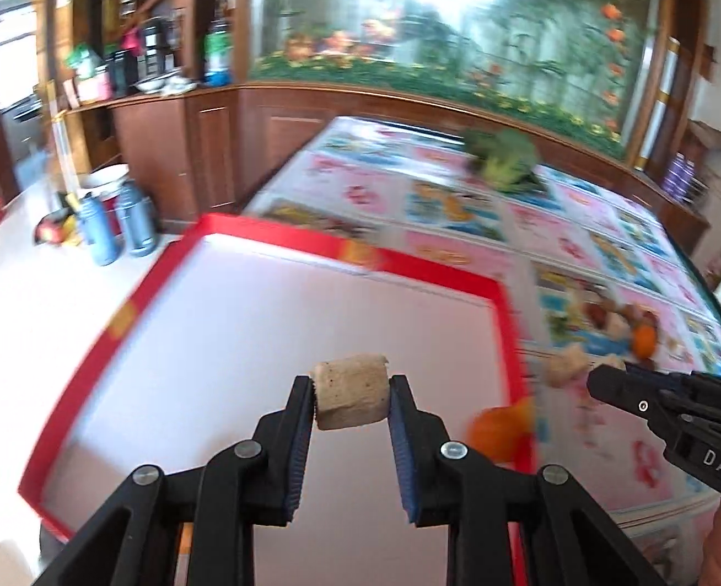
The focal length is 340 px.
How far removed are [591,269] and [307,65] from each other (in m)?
1.236

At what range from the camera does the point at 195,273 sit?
0.784 feet

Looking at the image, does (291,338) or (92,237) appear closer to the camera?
(291,338)

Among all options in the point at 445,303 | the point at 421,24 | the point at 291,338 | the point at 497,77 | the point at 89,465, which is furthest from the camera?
the point at 497,77

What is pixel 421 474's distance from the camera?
7.0 cm

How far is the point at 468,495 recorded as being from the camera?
0.059 m

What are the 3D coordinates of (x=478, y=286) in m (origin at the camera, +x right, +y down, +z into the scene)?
(0.095, -0.005, 0.261)

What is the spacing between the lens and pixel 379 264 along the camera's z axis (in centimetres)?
26.3

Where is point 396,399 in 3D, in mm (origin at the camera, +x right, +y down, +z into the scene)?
(11, 32, 99)

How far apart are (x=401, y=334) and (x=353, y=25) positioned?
127.2 cm

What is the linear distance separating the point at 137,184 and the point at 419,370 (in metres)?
1.624

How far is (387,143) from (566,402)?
0.488 metres

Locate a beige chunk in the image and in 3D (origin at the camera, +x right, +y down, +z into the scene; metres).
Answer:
(350, 399), at (-0.003, 0.034, 0.106)

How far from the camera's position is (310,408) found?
102 millimetres

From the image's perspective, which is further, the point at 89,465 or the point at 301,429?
the point at 89,465

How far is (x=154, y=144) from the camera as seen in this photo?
1.145m

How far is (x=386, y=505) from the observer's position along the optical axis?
0.472 feet

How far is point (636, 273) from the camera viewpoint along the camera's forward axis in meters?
0.370

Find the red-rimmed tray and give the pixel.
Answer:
(297, 297)
